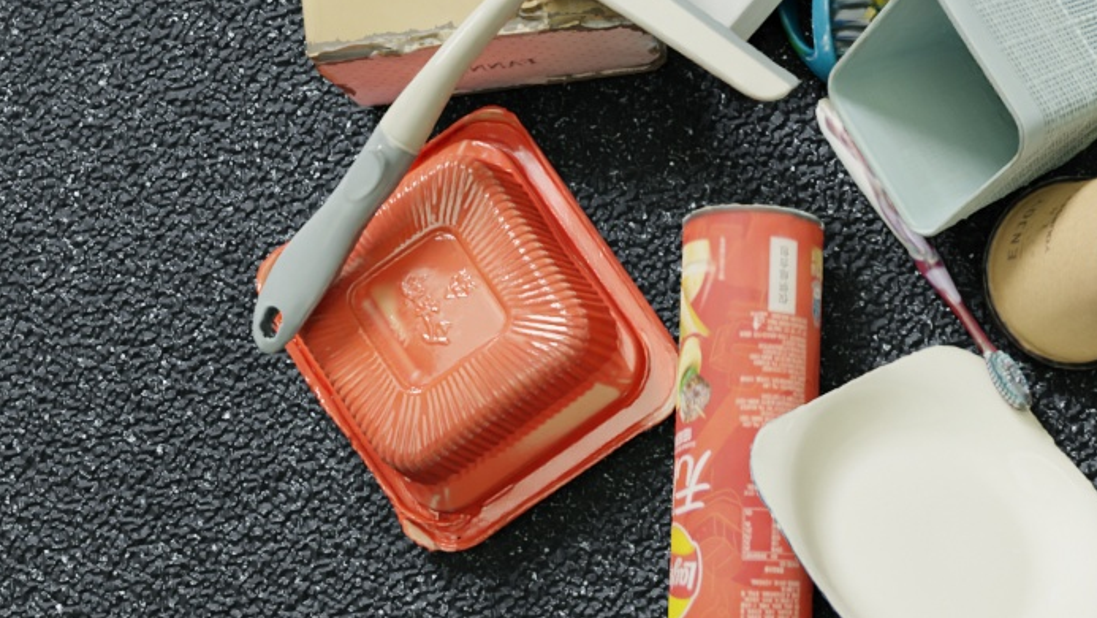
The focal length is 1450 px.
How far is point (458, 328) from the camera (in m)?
0.662
